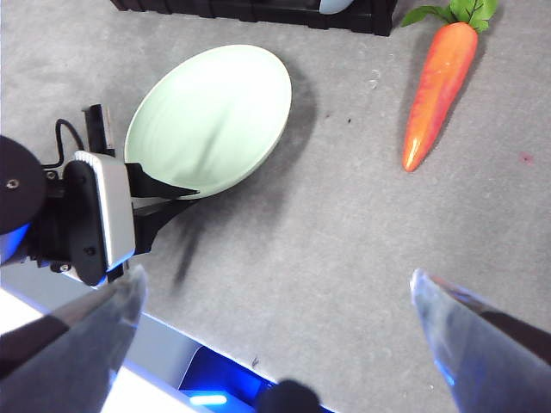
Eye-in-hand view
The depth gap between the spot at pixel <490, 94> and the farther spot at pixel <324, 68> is 6.5 cm.
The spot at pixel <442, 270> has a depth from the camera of 32.2 cm.
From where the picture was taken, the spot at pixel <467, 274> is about 31.5 cm away.
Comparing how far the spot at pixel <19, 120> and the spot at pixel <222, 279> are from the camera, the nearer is the spot at pixel <222, 279>.
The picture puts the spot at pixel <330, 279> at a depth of 34.8 cm.
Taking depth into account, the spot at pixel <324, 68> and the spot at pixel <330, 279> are 22.7 cm apart.
